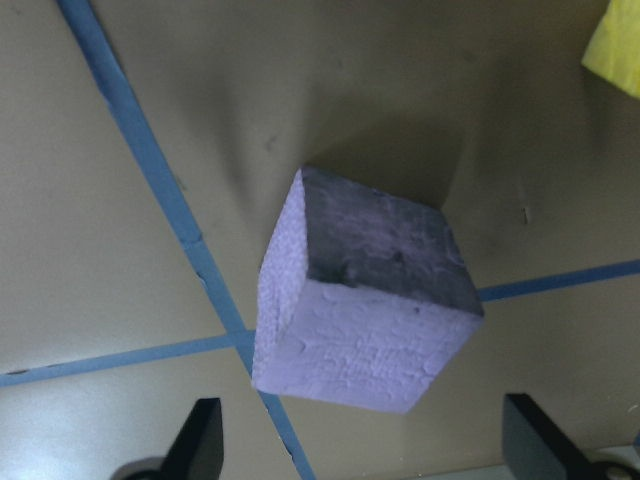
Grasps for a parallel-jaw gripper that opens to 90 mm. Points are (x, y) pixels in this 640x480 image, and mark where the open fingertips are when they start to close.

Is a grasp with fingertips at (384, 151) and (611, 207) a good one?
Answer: No

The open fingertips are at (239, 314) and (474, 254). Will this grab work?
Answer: Yes

